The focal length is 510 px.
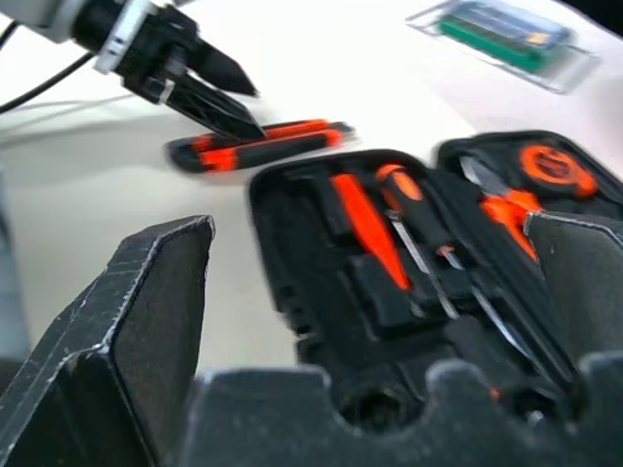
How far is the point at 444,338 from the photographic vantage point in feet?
0.901

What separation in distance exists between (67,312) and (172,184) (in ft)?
1.007

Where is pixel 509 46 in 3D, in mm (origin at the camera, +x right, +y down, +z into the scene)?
(230, -217, 564)

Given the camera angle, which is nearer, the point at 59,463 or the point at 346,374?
the point at 59,463

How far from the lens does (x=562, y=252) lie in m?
0.086

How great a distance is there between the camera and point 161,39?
1.103 feet

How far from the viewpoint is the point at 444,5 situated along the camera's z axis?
0.684 meters

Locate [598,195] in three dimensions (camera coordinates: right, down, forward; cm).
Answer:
(21.9, -2.9, 37.1)

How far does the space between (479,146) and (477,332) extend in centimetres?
18.2

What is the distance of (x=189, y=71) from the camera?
368mm

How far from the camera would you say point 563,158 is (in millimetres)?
391

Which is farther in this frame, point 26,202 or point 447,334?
point 26,202

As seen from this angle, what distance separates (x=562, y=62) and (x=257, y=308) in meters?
0.511

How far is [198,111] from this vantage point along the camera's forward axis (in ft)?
1.216

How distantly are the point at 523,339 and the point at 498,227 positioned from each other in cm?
8.2

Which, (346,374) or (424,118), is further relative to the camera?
(424,118)

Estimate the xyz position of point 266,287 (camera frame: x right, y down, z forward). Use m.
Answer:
(-0.026, 0.032, 0.306)

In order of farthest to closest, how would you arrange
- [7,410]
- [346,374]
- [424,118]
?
[424,118], [346,374], [7,410]

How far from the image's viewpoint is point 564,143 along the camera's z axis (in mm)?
411

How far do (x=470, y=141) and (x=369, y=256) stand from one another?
16.0 centimetres

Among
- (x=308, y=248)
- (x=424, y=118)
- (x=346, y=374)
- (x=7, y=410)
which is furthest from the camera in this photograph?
(x=424, y=118)

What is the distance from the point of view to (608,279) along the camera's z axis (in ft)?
0.235

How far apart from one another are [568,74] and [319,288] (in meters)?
0.454
